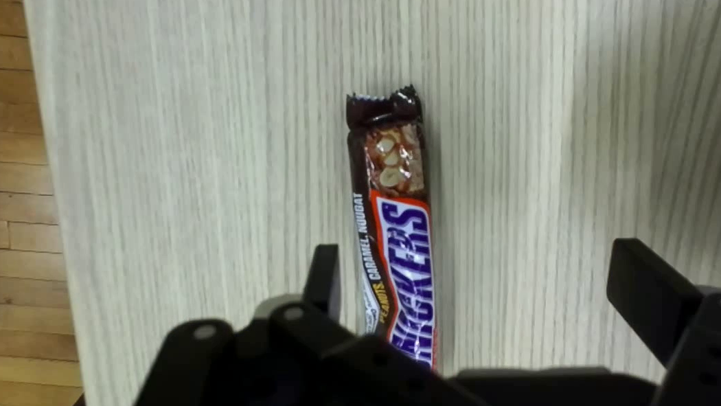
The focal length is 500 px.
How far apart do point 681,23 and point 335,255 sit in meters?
0.17

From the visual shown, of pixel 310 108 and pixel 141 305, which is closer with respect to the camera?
pixel 310 108

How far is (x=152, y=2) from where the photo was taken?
0.22 meters

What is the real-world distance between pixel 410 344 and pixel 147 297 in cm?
13.1

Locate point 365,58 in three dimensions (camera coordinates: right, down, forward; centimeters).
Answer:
(0.2, -6.1, 21.4)

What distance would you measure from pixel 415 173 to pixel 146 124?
123 millimetres

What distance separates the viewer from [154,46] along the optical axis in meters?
0.22

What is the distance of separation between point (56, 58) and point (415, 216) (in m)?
0.17

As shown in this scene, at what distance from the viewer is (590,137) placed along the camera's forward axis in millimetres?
213

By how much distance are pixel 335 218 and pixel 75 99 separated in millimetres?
126

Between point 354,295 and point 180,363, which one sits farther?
point 354,295

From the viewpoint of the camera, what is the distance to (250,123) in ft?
0.73

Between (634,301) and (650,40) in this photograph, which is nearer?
(634,301)

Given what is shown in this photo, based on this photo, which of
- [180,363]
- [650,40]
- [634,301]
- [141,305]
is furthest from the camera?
[141,305]

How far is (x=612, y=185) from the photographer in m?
0.22

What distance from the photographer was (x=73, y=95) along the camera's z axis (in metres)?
0.23

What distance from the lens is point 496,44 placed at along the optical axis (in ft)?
0.69

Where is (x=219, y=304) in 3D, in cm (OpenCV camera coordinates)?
(-6.8, 4.9, 24.5)

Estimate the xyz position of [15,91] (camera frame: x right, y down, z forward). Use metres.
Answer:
(-0.594, -0.193, 0.896)

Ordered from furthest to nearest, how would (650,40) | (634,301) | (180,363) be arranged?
(650,40)
(634,301)
(180,363)

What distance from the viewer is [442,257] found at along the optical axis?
9.06 inches

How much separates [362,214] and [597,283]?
0.379ft

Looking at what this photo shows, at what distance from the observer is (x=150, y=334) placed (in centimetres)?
25.1
